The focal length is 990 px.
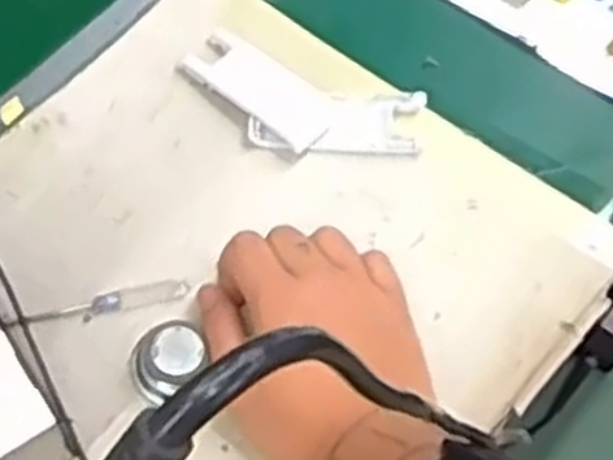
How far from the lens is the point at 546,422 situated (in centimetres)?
136.1

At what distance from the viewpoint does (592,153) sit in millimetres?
616

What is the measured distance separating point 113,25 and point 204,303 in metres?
0.215

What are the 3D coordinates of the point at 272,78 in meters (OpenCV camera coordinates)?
(-0.023, -0.096, 0.627)

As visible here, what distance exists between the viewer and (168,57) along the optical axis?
629mm

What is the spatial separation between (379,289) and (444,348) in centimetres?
5.2

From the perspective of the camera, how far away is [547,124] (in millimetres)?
626

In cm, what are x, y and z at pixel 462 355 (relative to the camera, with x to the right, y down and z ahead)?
(8.0, 6.6, 55.7)

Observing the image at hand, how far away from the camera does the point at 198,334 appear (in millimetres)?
530

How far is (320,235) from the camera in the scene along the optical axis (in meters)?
0.548

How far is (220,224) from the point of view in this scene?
591 mm

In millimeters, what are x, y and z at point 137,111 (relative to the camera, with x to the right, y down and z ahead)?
(-107, -75, 613)

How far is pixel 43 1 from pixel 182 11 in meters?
0.360

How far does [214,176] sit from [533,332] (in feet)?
0.652

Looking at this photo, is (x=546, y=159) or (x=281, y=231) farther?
(x=546, y=159)

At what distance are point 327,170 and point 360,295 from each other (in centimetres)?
10.8

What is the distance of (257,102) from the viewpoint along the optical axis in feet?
2.026

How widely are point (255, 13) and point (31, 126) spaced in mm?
167

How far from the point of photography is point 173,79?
0.624 metres
